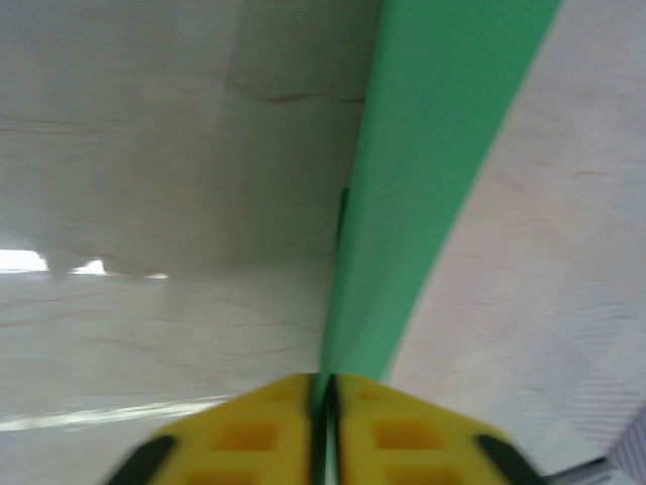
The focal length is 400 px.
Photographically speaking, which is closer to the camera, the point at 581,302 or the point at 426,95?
the point at 426,95

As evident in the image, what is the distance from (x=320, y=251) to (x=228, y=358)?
4.6 cm

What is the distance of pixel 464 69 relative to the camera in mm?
120

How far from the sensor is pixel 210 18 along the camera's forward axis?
84mm

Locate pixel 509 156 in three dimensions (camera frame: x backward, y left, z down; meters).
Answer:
(-0.145, -0.070, -0.032)

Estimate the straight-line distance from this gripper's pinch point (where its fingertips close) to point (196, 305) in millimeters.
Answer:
46

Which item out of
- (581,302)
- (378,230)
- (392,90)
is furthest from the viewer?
(581,302)

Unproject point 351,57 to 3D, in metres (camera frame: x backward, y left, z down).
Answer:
(-0.101, -0.009, -0.048)

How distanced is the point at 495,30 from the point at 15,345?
158mm

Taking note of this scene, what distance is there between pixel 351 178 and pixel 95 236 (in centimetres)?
7.1

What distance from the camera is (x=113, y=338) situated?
10.8cm

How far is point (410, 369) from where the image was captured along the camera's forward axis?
18.1 centimetres

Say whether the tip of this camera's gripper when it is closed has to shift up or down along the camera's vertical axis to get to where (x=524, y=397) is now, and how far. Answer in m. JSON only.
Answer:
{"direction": "down", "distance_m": 0.065}

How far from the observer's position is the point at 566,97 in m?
0.144

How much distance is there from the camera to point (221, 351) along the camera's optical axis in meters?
0.127

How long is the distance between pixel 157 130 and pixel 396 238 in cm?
8.5

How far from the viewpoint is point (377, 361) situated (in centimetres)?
16.7

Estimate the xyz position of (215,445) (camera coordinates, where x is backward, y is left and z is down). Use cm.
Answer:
(-6.2, 1.6, 3.2)

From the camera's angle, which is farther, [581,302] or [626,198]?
[581,302]

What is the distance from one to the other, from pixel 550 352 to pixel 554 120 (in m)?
0.157

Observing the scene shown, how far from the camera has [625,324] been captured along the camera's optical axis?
0.909 feet

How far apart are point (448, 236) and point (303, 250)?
6.1cm

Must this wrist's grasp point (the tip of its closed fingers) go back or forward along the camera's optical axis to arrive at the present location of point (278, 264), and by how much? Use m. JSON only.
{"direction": "forward", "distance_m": 0.028}

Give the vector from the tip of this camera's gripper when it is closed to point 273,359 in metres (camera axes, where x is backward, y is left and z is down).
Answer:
(-0.046, 0.017, 0.005)

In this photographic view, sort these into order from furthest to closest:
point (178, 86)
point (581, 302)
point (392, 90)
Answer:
point (581, 302), point (392, 90), point (178, 86)

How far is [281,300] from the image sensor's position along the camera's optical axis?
0.128 meters

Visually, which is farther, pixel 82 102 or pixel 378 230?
pixel 378 230
